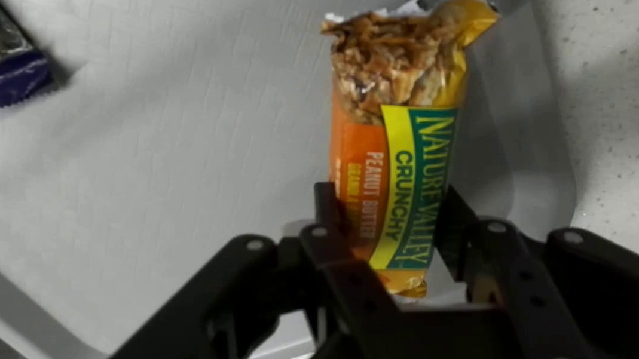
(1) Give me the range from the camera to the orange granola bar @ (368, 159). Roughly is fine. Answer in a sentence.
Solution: The range from the camera to the orange granola bar @ (368, 159) is 14 centimeters.
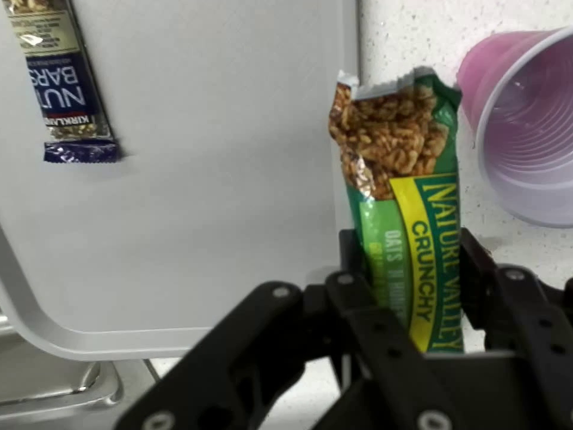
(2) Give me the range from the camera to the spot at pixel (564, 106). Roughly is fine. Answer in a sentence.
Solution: The range from the camera to the spot at pixel (564, 106) is 25 centimeters.
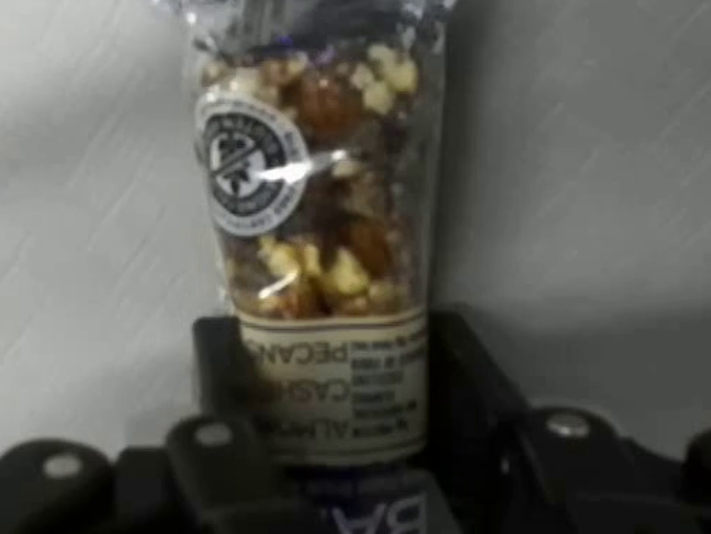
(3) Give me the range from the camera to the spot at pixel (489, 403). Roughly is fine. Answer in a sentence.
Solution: The range from the camera to the spot at pixel (489, 403) is 14 centimeters.
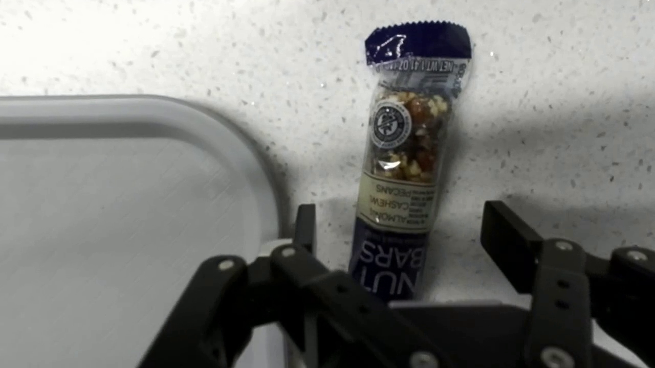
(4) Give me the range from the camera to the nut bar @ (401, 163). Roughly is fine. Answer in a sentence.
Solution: The range from the camera to the nut bar @ (401, 163) is 16 centimeters.
